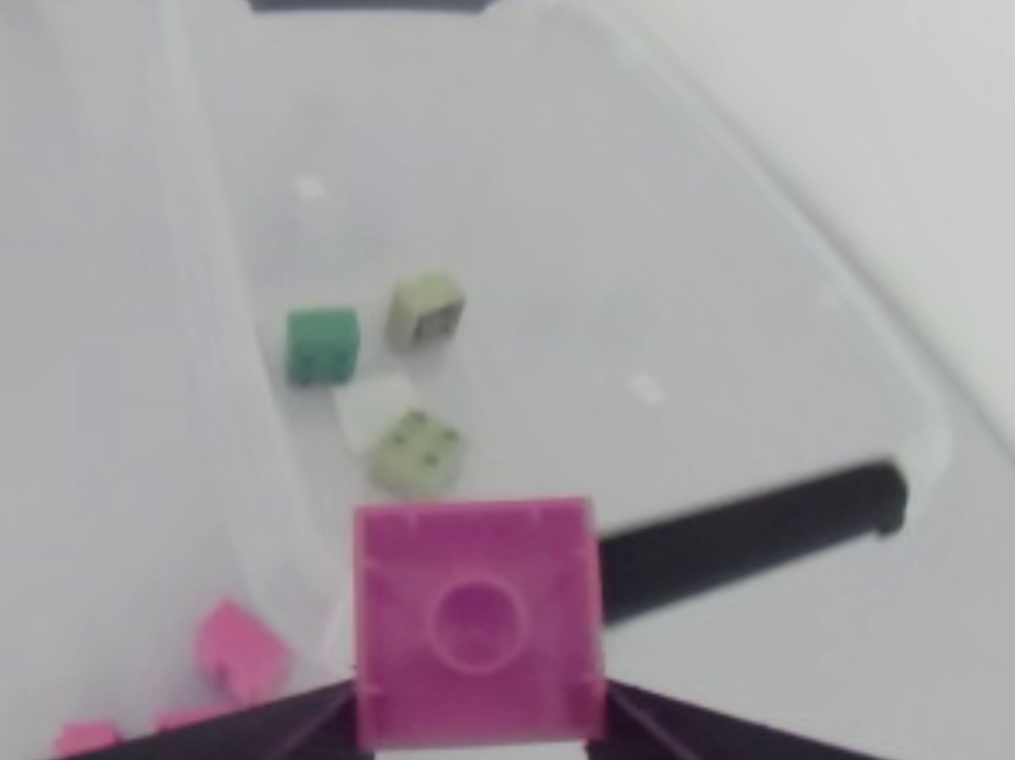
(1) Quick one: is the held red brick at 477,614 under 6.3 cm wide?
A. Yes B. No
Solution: A
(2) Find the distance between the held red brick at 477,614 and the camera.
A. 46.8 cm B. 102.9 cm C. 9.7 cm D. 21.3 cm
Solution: C
